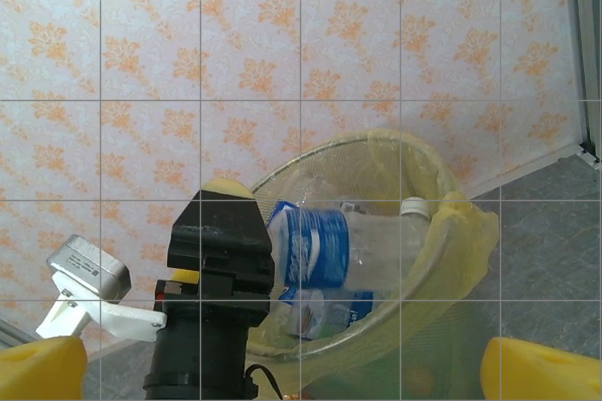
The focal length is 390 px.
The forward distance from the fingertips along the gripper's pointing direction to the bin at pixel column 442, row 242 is 6.7 inches.
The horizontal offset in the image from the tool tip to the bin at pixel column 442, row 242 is 4.4 inches right.
